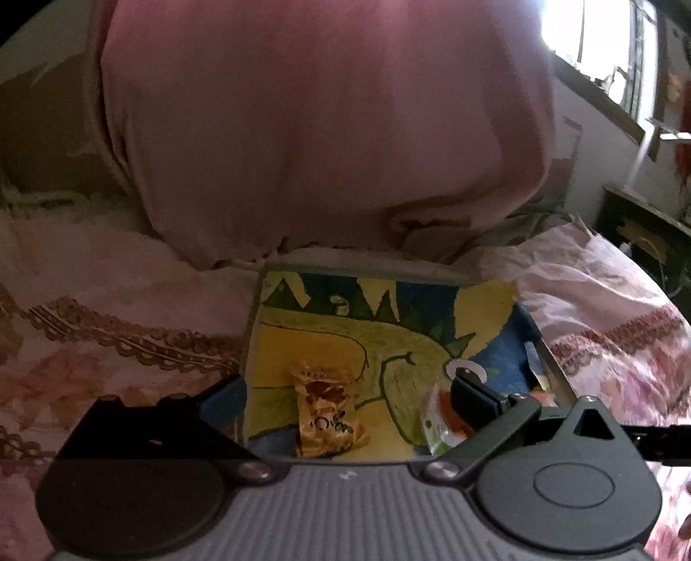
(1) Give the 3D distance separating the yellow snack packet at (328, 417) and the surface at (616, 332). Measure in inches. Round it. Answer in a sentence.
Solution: A straight line from the yellow snack packet at (328, 417) to the surface at (616, 332) would be 20 in long.
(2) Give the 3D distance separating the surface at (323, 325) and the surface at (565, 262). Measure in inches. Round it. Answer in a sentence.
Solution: A straight line from the surface at (323, 325) to the surface at (565, 262) would be 20 in long.
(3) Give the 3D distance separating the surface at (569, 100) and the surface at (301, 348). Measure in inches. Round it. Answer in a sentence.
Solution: A straight line from the surface at (569, 100) to the surface at (301, 348) would be 37 in long.
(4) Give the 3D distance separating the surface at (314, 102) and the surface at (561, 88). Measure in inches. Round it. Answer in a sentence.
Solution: A straight line from the surface at (314, 102) to the surface at (561, 88) would be 28 in long.
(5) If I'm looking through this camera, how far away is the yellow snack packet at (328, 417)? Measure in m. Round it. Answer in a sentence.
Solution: The yellow snack packet at (328, 417) has a depth from the camera of 0.26 m.
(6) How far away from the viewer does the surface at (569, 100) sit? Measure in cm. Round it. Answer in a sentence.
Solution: The surface at (569, 100) lies at roughly 61 cm from the camera.
